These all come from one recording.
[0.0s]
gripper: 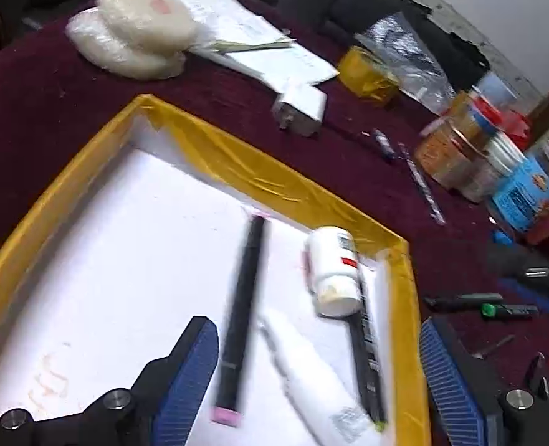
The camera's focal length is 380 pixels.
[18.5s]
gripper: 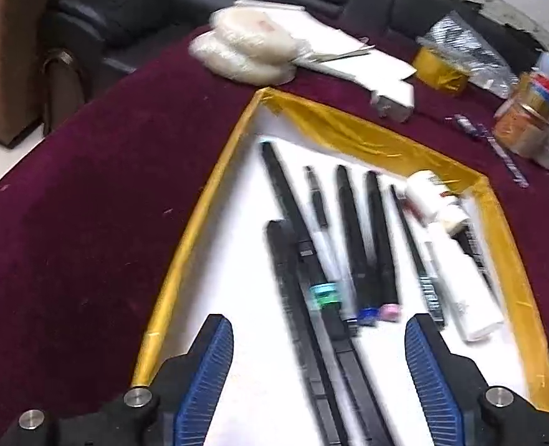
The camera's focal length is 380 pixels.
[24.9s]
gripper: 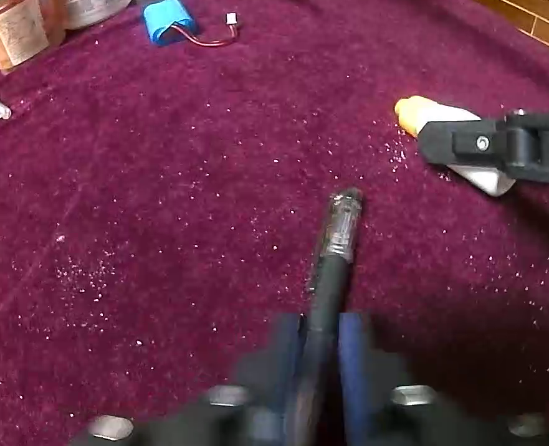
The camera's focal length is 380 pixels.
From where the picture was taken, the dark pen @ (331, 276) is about 0.134 m away.
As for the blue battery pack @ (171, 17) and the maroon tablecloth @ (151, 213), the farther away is the blue battery pack.
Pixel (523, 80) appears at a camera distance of 0.211 m.
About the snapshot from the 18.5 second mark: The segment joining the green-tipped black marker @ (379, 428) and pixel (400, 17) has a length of 1.545 m.
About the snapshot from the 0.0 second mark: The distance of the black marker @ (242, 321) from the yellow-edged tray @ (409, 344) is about 0.107 m.
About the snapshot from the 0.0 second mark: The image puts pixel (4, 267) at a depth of 0.136 m.
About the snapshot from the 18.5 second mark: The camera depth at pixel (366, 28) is 1.339 m.
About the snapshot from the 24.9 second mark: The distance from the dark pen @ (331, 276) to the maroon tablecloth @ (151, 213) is 0.085 m.
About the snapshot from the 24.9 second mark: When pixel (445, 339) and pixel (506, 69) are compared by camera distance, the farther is pixel (506, 69).
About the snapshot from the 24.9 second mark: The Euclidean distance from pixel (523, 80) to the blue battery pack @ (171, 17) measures 0.263 m.
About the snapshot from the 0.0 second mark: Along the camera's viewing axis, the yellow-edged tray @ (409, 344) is 0.226 m out.
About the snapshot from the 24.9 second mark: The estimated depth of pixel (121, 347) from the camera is 0.130 m.
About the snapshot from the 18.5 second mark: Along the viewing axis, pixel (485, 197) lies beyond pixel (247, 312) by 0.109 m.
